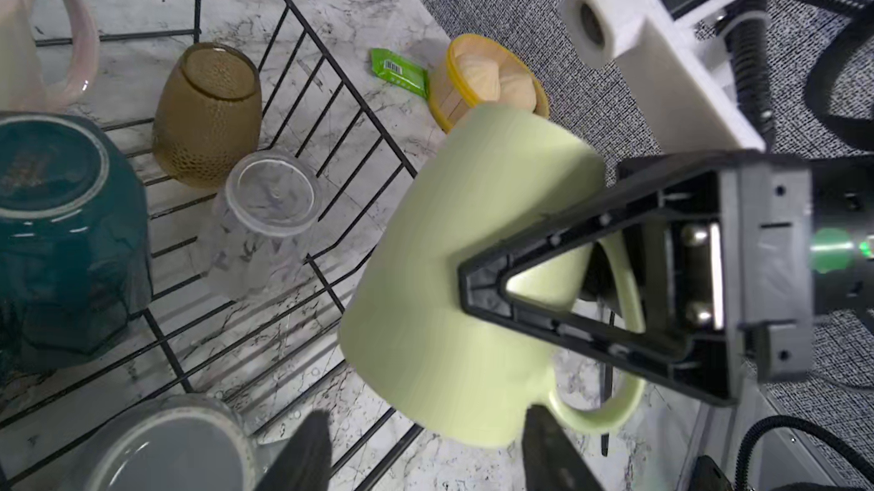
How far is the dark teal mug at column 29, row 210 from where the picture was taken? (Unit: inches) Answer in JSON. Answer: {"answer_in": 5.9}
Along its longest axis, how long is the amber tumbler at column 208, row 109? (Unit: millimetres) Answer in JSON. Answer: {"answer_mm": 98}
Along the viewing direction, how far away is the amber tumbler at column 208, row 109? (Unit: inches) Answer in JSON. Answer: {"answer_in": 10.5}
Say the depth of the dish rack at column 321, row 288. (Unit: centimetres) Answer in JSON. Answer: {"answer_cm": 33.3}
